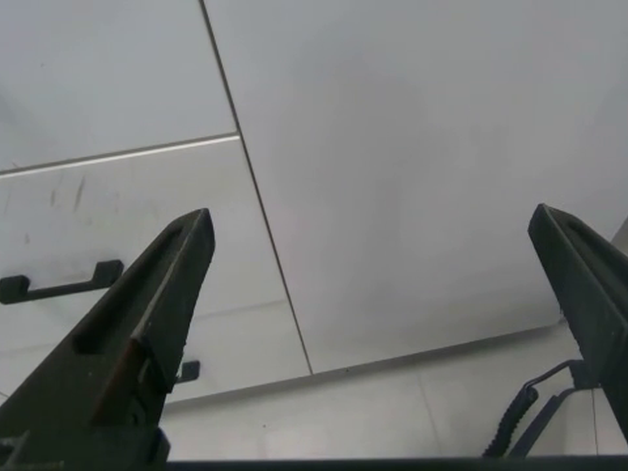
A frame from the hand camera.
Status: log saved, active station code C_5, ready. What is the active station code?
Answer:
C_5
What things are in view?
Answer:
White cabinet panels, black handles, a black cable, a pale floor and dark gripper fingers.
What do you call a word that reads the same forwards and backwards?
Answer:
A palindrome.
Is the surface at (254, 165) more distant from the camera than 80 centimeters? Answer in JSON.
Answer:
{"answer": false}
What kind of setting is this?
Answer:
Indoors, beside some cabinets and a pale floor.
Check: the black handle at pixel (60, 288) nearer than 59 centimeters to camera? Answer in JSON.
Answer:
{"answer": true}
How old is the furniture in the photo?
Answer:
Can't tell from the photo.
